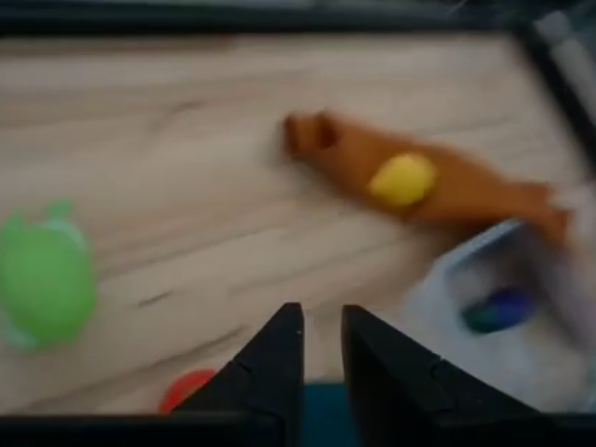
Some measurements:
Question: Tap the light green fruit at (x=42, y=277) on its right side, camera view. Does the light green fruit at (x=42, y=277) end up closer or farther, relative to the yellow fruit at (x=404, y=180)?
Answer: farther

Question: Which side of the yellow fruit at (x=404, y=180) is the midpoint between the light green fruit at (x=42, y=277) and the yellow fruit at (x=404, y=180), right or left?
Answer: left

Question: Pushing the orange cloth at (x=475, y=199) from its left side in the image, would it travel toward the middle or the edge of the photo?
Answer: the edge

